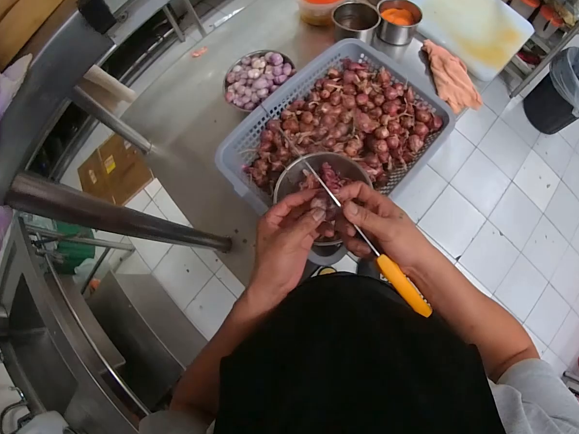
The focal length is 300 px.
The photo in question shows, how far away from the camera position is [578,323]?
3.263 ft

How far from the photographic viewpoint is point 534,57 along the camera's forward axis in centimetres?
102.7

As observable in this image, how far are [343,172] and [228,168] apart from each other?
220 mm

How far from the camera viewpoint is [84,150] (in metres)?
1.63

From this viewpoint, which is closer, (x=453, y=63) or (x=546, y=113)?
(x=453, y=63)

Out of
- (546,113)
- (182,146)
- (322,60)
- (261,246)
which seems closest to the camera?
(261,246)

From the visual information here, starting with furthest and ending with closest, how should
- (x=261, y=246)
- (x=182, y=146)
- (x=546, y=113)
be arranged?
(x=546, y=113)
(x=182, y=146)
(x=261, y=246)

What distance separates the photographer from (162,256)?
1.51 meters

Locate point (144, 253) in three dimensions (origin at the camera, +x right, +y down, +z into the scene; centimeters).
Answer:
(-82.4, 20.9, 152.4)

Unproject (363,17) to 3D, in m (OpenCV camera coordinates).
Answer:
(0.155, -0.479, 0.581)

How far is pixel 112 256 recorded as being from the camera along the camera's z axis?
4.844 feet

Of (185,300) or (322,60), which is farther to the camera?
(185,300)

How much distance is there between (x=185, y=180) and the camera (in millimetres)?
672

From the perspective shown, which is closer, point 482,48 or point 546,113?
point 482,48

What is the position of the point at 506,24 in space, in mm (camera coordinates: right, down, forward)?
(632, -600, 578)

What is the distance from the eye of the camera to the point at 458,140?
1.39m

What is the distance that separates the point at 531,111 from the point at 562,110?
21.8 centimetres

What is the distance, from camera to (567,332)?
1018 mm

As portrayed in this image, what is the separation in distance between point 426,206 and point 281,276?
1.23m

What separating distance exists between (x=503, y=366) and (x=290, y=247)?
0.36 meters

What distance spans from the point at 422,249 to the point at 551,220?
154.8 cm

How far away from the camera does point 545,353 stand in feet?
3.50

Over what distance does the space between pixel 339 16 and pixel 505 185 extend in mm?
1298
